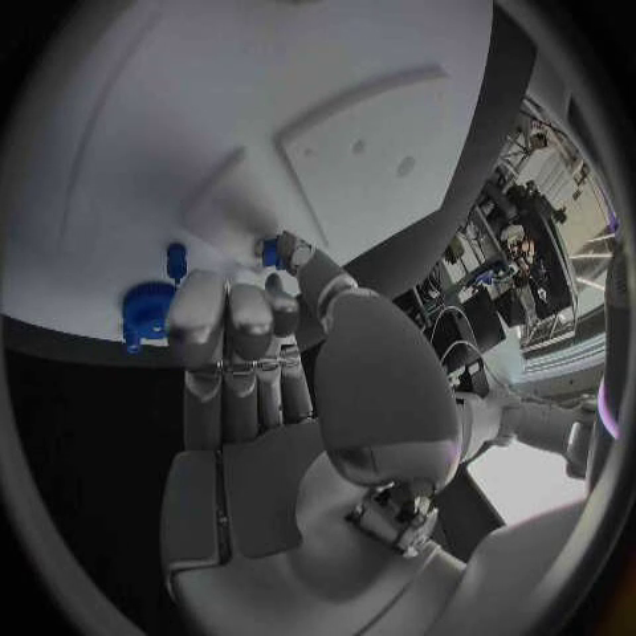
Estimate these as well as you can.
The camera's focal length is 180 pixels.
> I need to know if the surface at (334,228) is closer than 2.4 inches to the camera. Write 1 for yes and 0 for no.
0
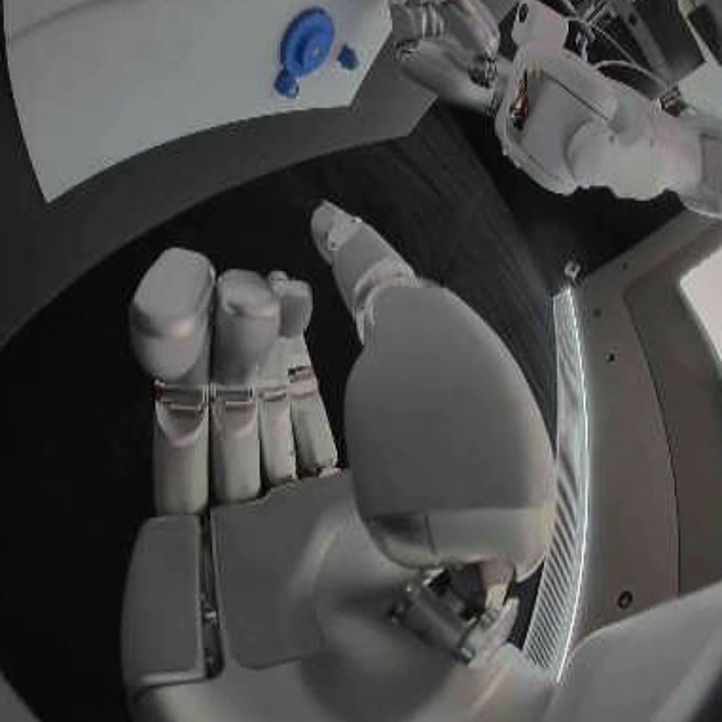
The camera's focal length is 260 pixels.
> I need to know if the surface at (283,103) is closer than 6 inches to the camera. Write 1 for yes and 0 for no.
0
